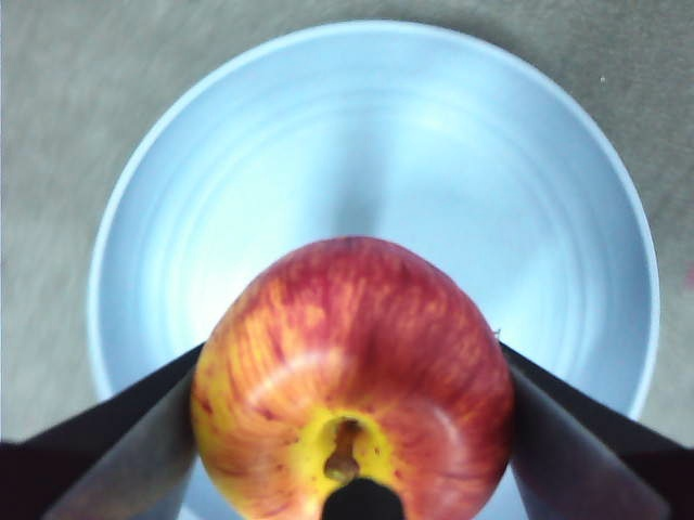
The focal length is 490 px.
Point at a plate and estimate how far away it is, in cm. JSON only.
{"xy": [380, 141], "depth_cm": 19.3}
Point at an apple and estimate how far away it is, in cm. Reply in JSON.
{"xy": [354, 378], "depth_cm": 8.6}
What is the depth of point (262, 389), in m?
0.09
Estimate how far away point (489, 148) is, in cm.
19.4
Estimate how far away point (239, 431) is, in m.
0.09
